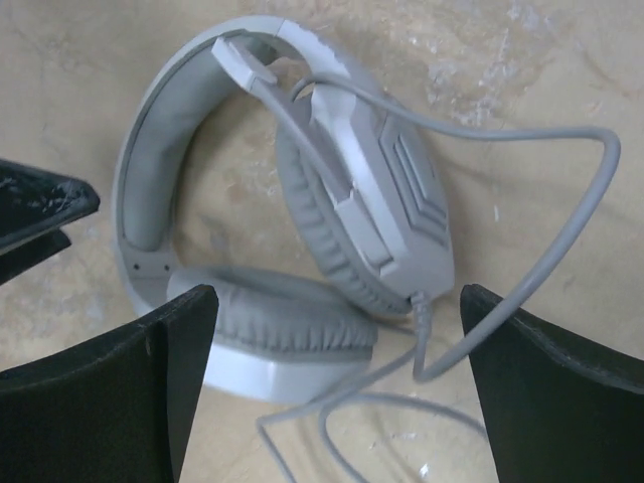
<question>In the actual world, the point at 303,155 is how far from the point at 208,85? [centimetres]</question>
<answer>11.8</answer>
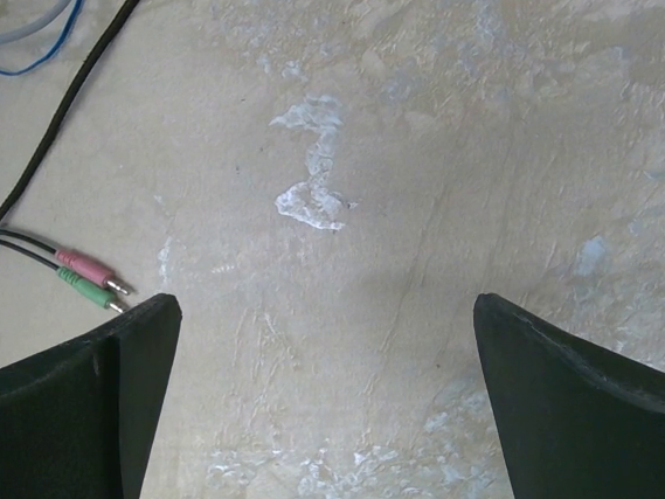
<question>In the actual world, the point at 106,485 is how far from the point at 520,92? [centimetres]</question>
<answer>18.5</answer>
